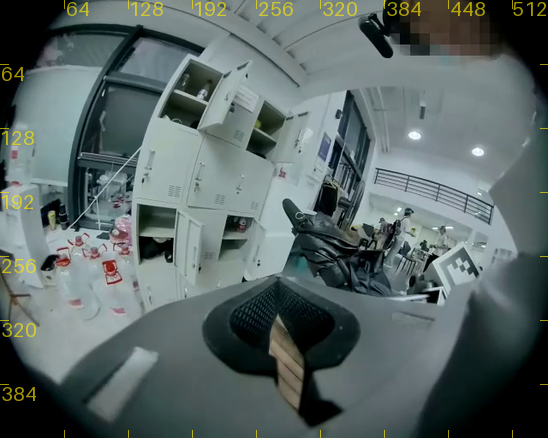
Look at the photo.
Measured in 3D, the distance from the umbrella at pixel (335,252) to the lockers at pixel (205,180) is 78 cm.
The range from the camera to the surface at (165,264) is 73 cm.
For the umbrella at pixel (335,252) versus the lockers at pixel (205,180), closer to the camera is the umbrella.
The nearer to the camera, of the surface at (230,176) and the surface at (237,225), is the surface at (230,176).
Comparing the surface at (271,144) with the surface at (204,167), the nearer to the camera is the surface at (204,167).
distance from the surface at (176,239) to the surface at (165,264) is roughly 25 cm
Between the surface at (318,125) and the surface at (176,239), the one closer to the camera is the surface at (176,239).
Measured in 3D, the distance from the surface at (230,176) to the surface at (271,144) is 50 cm.
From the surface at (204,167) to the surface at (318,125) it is 181 cm.
